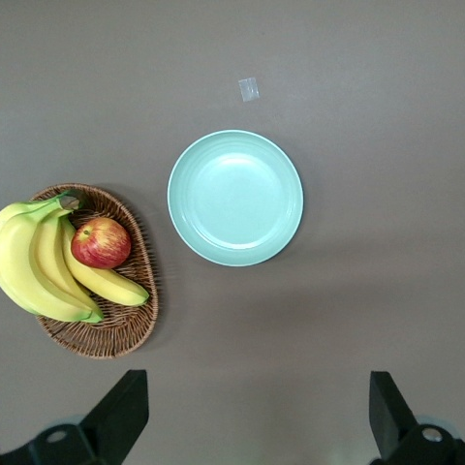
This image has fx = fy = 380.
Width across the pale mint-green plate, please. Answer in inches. The pale mint-green plate: about 7.7 in.
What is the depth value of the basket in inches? The basket sits about 23.9 in away.
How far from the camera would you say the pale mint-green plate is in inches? I'd estimate 22.0 in.
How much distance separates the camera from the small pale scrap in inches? 21.1 in or so.
